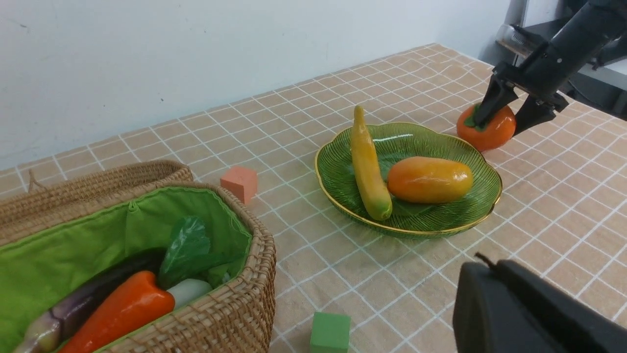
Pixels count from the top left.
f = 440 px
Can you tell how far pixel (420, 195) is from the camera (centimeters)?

56.5

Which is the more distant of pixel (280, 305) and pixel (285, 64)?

pixel (285, 64)

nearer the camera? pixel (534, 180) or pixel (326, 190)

pixel (326, 190)

